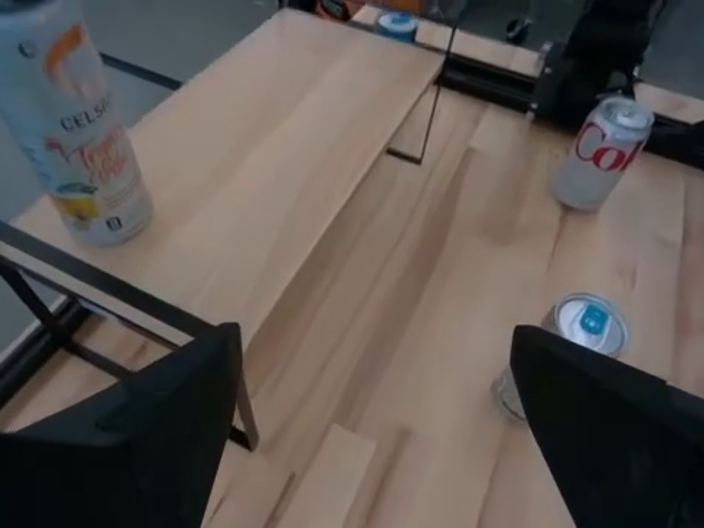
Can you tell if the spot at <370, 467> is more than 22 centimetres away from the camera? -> yes
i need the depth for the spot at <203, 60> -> 224.7 centimetres
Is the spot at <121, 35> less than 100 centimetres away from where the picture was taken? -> no
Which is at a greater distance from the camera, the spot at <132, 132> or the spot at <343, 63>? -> the spot at <343, 63>
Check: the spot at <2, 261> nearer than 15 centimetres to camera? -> no
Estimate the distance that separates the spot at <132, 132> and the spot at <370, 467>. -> 33.7 centimetres
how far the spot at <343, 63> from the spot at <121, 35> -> 236.5 centimetres
